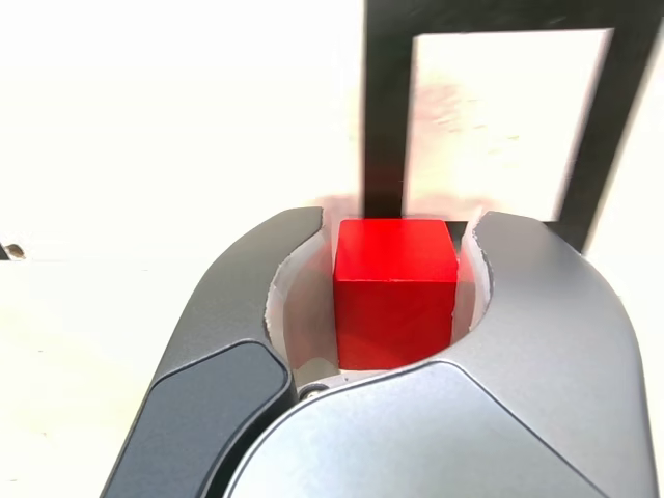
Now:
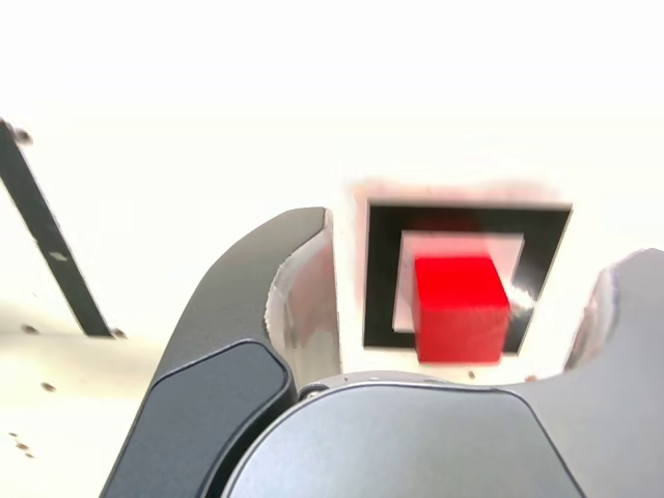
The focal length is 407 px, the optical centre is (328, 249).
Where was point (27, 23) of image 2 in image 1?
out of view
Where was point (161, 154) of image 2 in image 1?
out of view
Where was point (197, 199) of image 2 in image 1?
out of view
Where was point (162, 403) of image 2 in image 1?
on the gripper
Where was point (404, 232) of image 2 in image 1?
[419, 33]
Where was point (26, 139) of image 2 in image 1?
out of view
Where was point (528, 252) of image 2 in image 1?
[610, 60]
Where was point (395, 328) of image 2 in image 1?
[408, 217]
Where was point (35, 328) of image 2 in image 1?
out of view
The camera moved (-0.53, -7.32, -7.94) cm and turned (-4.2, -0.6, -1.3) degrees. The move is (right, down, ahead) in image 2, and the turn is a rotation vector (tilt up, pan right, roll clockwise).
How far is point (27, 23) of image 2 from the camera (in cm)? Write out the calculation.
Same point in image 1: out of view, so can't triangulate
Depth ≈ 16.5 cm
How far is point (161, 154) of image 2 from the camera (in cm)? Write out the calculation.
Same point in image 1: out of view, so can't triangulate
Depth ≈ 19.4 cm
